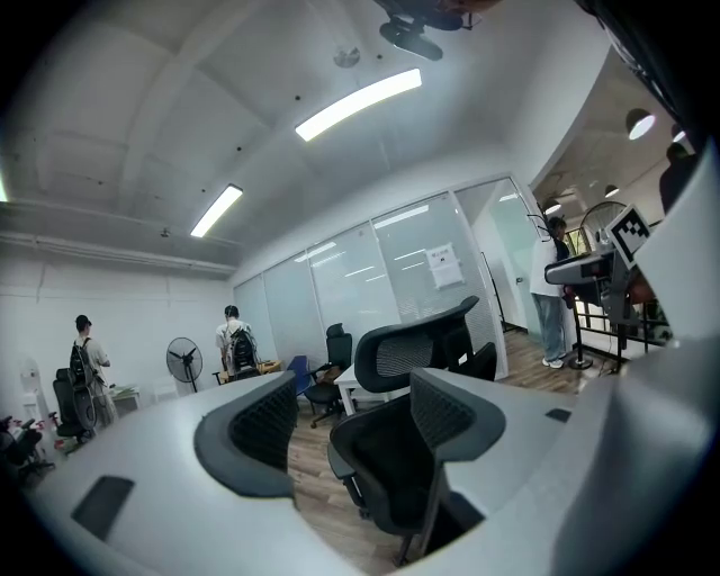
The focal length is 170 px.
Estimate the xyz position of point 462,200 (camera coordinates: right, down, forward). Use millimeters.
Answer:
(1273, -1077, 1772)

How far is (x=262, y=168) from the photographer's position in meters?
1.975

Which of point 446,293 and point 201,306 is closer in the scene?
point 446,293

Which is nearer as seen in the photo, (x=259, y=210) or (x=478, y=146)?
(x=478, y=146)

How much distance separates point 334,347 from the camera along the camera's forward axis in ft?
6.897

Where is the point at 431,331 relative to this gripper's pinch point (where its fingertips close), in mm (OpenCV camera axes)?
(120, 24, 174)

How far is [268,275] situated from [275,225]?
0.897m

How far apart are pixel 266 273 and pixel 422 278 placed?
254.9 centimetres

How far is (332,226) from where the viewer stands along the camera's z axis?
7.592ft

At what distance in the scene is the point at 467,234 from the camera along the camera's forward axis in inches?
66.64

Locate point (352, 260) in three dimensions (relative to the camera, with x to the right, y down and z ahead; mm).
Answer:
(-93, -362, 2206)

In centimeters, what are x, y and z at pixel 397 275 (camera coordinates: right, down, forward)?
(45.1, -15.3, 198.2)

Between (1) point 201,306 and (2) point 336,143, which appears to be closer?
(2) point 336,143

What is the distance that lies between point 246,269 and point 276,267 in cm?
89.0

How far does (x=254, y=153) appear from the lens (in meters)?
1.726

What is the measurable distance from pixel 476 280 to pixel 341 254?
169.1 cm

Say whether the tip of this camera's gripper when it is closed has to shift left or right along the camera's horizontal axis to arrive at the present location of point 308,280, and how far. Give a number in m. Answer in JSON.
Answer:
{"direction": "left", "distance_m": 0.760}

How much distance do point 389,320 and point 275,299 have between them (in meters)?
1.916

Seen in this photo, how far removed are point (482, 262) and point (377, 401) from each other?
215.5cm

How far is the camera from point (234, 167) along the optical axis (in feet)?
5.867

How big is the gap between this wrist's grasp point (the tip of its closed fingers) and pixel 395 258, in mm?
1976

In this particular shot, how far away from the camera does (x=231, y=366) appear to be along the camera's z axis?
1521 millimetres

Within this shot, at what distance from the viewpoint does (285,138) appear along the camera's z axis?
1684mm

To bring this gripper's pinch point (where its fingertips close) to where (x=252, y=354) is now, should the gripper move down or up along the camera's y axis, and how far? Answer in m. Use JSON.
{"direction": "down", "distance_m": 0.733}

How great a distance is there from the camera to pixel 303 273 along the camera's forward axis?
2.485m
